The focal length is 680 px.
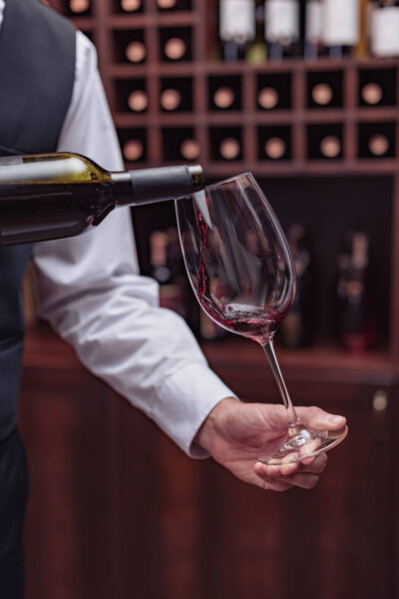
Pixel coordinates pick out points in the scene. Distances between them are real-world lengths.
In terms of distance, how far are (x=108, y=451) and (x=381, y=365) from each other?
756mm

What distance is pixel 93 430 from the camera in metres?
1.84

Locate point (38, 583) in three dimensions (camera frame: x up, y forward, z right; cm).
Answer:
(-80, 191, -45)

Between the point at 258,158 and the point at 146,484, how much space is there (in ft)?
3.09

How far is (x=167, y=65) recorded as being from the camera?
1747 mm

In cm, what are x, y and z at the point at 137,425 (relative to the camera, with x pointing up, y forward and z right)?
(-34, 181, -17)

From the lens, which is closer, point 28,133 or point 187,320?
point 28,133

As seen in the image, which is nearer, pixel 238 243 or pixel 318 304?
pixel 238 243

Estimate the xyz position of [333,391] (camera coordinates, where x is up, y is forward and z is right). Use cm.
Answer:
(-23, 170, 33)

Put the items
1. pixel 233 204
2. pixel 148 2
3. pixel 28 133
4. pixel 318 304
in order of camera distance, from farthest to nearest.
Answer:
1. pixel 318 304
2. pixel 148 2
3. pixel 28 133
4. pixel 233 204

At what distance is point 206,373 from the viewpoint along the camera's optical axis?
2.68 ft

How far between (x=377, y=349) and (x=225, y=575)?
0.72 m

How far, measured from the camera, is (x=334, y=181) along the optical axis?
201 centimetres

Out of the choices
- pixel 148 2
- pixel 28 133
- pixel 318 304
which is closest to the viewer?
pixel 28 133

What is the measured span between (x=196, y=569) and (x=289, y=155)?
3.78 ft

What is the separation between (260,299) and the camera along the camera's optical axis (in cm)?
63

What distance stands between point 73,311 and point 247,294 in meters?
0.36

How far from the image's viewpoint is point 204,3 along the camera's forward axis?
1702 millimetres

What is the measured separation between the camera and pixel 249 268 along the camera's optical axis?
0.62m

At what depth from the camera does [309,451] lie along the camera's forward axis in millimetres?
612

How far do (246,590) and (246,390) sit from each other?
539 millimetres

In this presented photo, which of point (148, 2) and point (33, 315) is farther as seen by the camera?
point (33, 315)

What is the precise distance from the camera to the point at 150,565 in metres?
1.86
